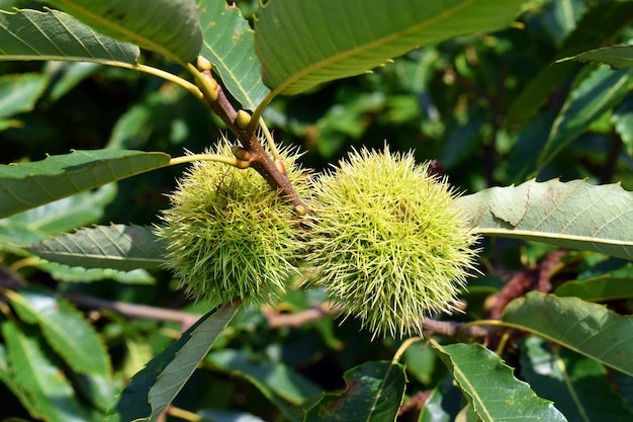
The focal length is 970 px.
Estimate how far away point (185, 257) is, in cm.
32.9
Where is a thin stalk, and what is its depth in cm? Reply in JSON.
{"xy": [210, 158], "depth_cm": 30.0}
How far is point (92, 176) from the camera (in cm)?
27.9
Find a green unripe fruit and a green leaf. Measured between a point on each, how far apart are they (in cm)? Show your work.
Green unripe fruit: at (389, 242), depth ≈ 31.4 cm
Green leaf: at (105, 248), depth ≈ 36.4 cm
Gap in the image plane ≈ 10.3 cm
Depth gap = 36.4 − 31.4 = 5.0 cm
Distance = √(gap in the image plane² + depth gap²) = √(10.3² + 5.0²) = 11.4 cm
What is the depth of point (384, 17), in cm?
24.9
